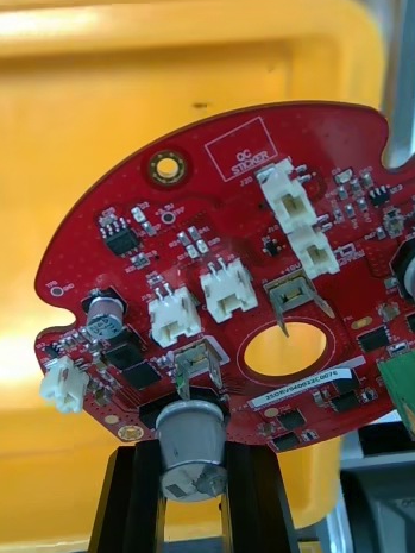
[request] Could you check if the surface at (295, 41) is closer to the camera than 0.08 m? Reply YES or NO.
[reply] NO.
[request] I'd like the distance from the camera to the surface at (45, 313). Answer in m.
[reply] 0.291 m.
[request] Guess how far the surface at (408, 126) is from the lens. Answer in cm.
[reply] 25.1 cm.
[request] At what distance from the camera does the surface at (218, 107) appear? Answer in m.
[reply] 0.239 m.
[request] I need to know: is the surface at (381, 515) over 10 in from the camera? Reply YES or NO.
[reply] YES.
